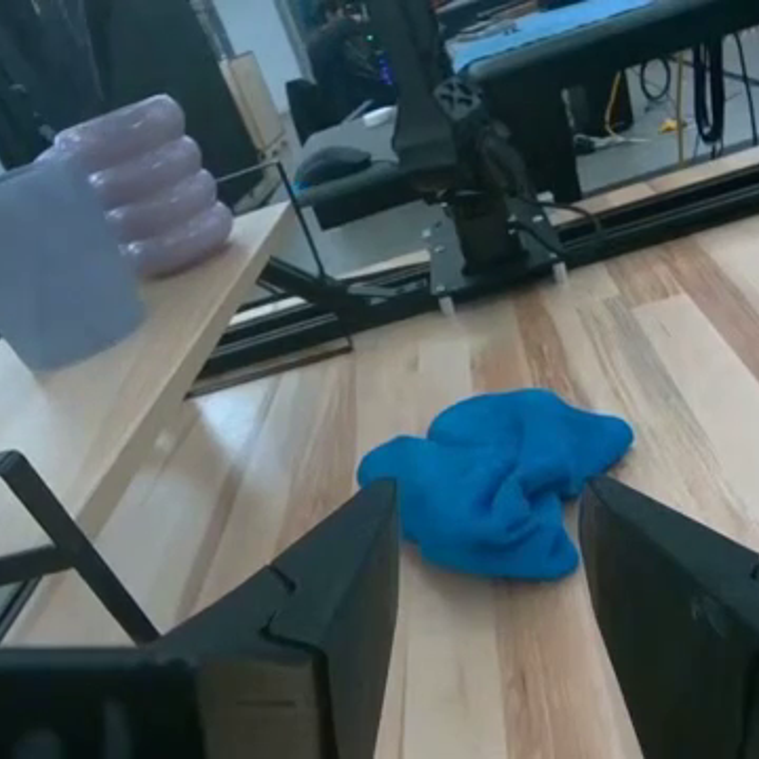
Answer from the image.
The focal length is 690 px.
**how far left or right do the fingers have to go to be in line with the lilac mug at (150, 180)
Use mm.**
Roughly 189 millimetres to the left for the lilac mug at (150, 180).

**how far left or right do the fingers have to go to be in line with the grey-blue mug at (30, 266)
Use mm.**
Roughly 212 millimetres to the left for the grey-blue mug at (30, 266).

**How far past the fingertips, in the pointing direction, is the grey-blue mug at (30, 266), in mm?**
About 250 millimetres, forward only.

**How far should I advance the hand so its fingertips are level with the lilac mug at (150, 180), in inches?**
The lilac mug at (150, 180): 14.3 inches.

